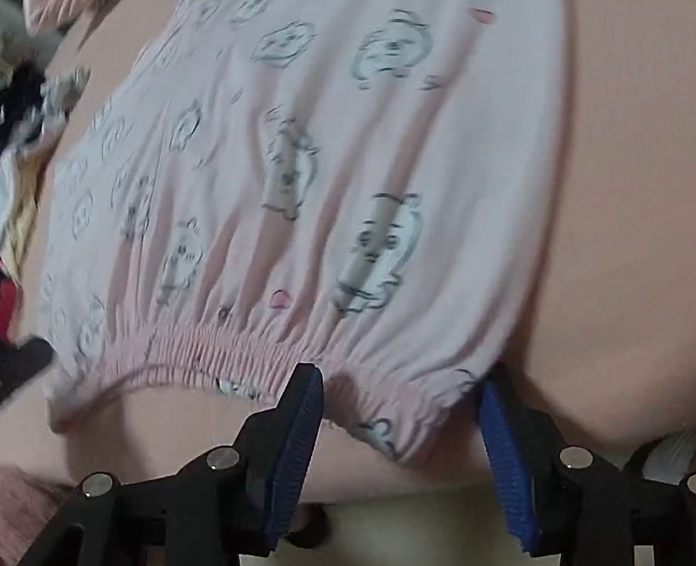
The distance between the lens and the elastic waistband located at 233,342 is 17 cm.
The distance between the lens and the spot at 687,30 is 9 cm.
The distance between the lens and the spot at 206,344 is 18 cm.
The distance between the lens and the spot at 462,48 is 14 cm.
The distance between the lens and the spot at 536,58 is 12 cm.
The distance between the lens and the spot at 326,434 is 14 cm.
